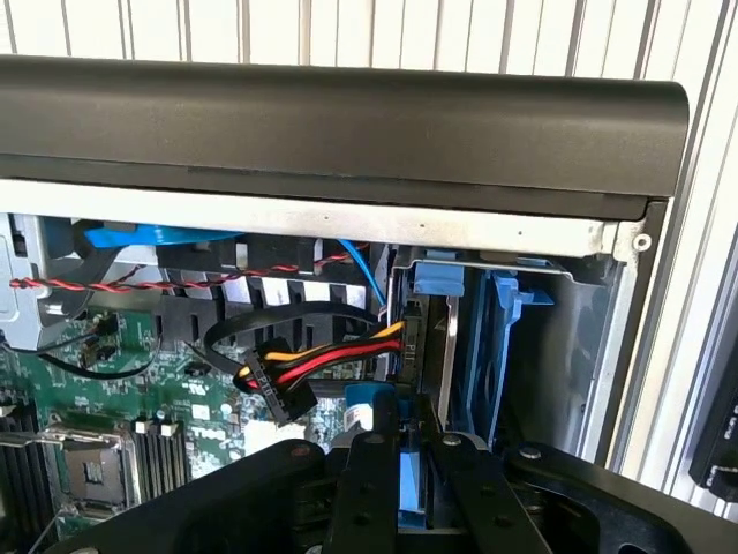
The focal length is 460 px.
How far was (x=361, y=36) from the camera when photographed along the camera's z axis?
0.932 feet

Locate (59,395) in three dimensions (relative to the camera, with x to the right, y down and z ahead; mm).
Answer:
(-247, 90, 358)

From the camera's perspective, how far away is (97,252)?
18.7 centimetres

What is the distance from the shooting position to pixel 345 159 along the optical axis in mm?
130

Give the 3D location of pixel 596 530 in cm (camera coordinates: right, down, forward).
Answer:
(4.5, 4.9, 8.9)

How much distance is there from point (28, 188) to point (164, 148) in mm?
52

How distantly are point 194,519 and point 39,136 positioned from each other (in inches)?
5.05

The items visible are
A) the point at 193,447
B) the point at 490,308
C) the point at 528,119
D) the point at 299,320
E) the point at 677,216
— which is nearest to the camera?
the point at 528,119

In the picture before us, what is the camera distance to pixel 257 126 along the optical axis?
131 millimetres

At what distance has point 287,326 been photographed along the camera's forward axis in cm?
23.3

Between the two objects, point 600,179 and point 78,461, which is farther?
point 78,461

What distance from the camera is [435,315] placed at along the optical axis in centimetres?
16.2

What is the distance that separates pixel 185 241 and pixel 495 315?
129 millimetres

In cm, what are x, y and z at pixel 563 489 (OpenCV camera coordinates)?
(4.0, 4.3, 9.3)

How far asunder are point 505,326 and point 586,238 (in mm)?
56

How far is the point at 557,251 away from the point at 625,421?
267mm

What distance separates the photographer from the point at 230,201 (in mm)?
139

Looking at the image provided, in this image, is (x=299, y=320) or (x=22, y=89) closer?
(x=22, y=89)

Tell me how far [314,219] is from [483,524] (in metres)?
0.093

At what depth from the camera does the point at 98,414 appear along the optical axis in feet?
1.176

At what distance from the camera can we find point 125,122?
13.5 cm

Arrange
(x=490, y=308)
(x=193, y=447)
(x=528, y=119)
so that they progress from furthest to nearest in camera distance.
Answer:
1. (x=193, y=447)
2. (x=490, y=308)
3. (x=528, y=119)

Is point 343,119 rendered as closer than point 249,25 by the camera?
Yes
